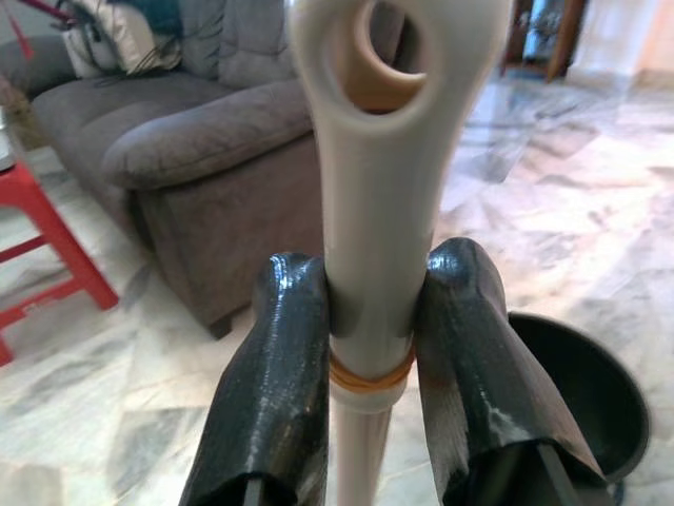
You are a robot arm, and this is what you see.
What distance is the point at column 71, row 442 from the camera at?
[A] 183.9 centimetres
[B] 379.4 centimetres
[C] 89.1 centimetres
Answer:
[C]
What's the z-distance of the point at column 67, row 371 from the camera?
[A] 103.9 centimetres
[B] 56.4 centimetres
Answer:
[A]
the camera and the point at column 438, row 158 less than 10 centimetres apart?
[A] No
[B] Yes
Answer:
[B]
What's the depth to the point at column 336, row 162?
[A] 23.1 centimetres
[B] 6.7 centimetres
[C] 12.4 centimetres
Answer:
[B]
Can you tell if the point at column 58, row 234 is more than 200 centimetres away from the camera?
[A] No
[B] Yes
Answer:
[A]
